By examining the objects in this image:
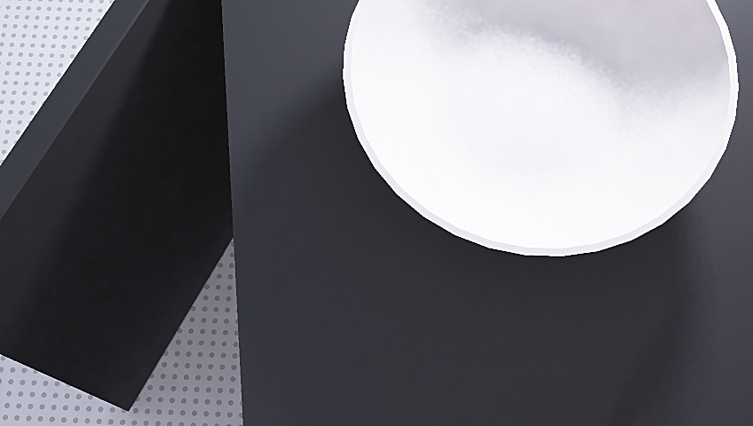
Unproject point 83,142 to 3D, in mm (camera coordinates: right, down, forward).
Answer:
(-134, -32, 442)

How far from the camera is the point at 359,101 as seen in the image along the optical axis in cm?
38.2

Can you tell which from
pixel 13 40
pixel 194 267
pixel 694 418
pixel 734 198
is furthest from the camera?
pixel 13 40

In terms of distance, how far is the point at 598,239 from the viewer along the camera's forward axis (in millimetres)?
365

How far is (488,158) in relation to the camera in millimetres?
407

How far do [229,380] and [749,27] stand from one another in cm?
43.7

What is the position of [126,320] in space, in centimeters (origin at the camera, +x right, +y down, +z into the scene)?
(-15.6, 6.7, 60.4)

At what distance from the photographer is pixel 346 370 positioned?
0.38 metres

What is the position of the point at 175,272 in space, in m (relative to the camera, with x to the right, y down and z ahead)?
(-0.135, 0.040, 0.648)

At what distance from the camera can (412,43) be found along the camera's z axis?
0.41 m

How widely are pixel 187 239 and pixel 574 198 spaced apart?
0.32 metres

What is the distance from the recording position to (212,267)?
722 mm

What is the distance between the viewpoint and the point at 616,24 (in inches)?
16.48

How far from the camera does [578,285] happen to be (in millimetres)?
394

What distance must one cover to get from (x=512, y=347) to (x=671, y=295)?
0.07 m

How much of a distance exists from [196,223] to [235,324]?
0.11 metres

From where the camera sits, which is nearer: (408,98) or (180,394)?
(408,98)

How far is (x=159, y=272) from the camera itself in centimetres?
61.8

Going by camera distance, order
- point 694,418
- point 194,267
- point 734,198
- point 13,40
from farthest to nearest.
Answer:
point 13,40, point 194,267, point 734,198, point 694,418

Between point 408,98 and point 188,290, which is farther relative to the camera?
point 188,290

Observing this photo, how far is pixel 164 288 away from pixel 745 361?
0.39m

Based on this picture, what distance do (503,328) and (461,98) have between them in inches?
3.94
